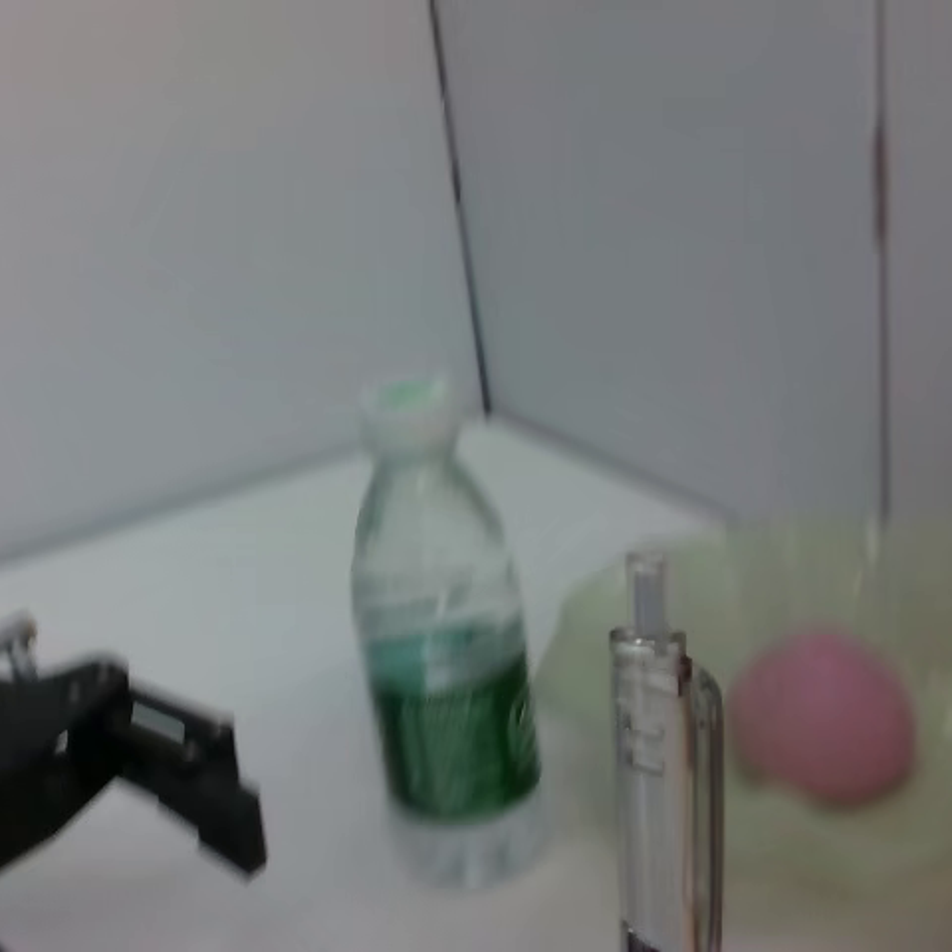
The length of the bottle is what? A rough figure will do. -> 19 cm
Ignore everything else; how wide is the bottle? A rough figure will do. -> 6 cm
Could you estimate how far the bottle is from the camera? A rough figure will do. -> 41 cm
